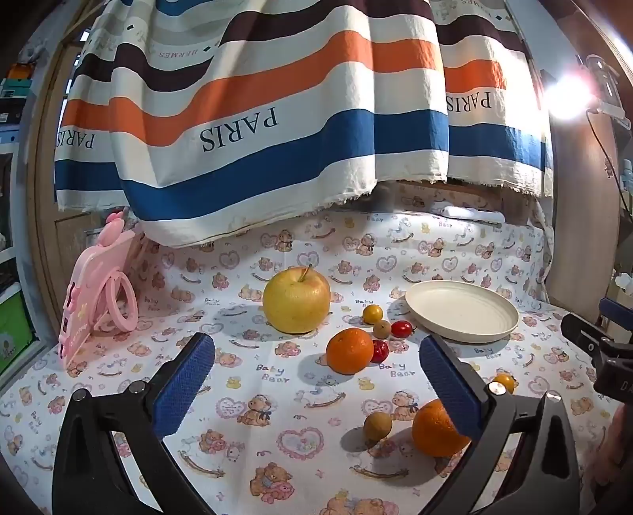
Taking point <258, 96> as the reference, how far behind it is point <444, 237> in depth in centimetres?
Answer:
Estimated 8.6 cm.
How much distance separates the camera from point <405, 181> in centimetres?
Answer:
49.5 cm, roughly.
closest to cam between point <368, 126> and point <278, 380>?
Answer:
Point <278, 380> is the nearer one.
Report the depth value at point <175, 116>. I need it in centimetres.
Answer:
29.6 cm.
